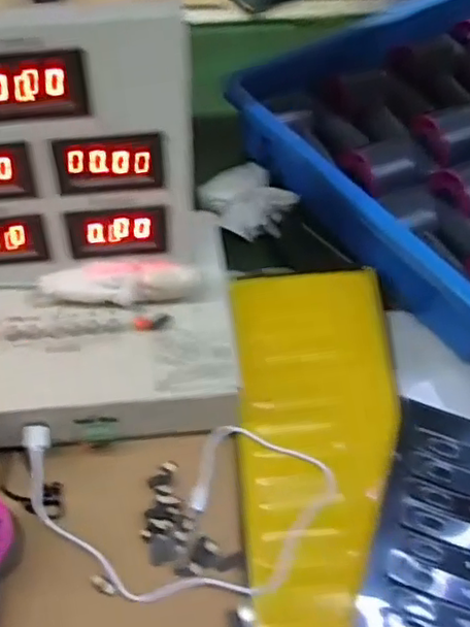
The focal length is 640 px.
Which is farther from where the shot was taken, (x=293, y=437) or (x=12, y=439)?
(x=293, y=437)

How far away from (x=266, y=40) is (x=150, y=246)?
27.6 cm

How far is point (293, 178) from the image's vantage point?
63.4 cm

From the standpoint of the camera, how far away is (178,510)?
0.447 m

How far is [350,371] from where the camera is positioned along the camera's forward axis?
49.7 cm

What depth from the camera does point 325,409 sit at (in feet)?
1.610

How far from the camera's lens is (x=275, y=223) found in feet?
2.032

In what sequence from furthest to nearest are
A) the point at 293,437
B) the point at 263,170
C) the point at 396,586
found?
the point at 263,170 > the point at 293,437 > the point at 396,586

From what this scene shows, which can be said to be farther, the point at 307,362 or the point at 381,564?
the point at 307,362

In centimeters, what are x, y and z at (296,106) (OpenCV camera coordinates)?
(5.6, -19.6, 64.4)

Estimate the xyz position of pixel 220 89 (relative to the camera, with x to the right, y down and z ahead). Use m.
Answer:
(-0.018, -0.224, 0.673)

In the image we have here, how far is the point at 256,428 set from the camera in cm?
48.4

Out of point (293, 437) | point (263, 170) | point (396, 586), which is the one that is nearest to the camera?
point (396, 586)

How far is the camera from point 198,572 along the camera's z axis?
1.405ft

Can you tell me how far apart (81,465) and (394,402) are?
9.42 inches

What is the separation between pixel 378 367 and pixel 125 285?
7.97 inches

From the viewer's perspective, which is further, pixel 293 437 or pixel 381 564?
pixel 293 437

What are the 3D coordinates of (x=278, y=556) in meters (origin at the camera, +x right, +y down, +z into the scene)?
(0.030, 0.171, 0.441)

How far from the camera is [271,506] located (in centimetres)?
45.6

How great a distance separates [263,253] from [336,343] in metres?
0.149

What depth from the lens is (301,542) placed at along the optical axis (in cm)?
44.6

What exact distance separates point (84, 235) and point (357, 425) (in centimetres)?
25.3

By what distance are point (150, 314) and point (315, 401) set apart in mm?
142
